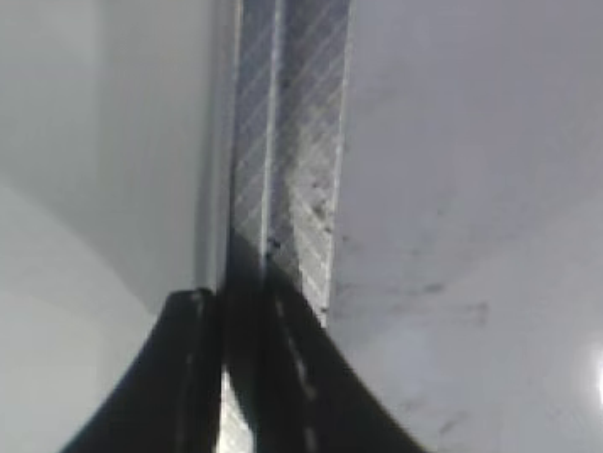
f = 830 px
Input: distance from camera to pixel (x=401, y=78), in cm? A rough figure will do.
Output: 13
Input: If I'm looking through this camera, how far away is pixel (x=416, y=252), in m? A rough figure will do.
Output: 0.14
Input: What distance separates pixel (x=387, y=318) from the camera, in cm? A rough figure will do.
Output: 14
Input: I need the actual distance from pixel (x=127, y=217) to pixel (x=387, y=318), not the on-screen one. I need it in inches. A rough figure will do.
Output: 2
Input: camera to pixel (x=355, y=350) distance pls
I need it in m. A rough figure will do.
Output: 0.15
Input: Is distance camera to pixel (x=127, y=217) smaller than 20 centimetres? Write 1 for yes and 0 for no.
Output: 1
